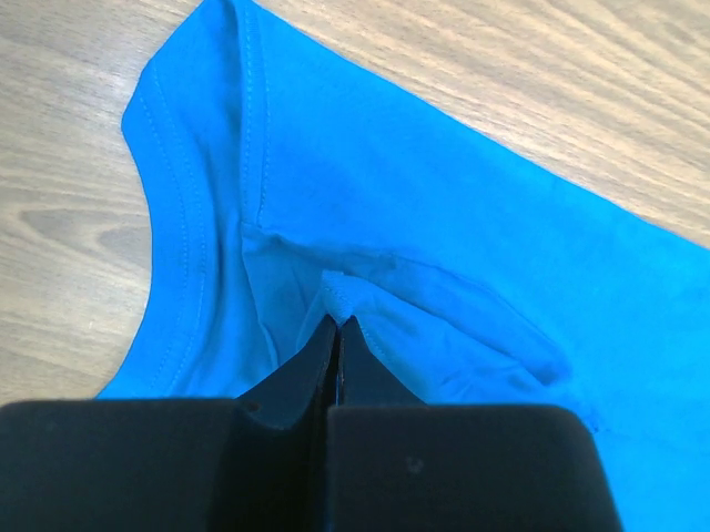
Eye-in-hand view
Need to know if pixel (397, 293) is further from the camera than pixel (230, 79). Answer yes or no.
Yes
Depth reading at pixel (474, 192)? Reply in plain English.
Measured from the camera, pixel (474, 192) is 0.20 metres away.
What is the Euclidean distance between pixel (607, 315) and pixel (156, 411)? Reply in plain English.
The direct distance between pixel (607, 315) and pixel (156, 411) works out to 0.25 metres.
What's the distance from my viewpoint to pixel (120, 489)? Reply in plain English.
The range from the camera to pixel (120, 489) is 0.03 metres.
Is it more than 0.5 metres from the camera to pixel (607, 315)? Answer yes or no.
No
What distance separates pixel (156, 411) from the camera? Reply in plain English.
From the lens, pixel (156, 411) is about 0.03 metres away.
